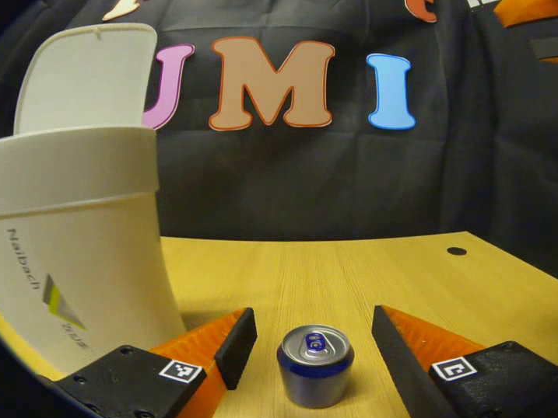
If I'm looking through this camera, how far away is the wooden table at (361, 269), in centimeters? 48.2 centimeters
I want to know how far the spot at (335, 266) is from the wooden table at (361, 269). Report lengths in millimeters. 56 millimeters
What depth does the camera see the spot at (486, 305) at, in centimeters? 29.5 centimeters
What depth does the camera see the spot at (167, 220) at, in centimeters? 67.5 centimeters
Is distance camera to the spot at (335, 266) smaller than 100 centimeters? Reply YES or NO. YES
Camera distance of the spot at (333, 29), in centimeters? 52.4 centimeters
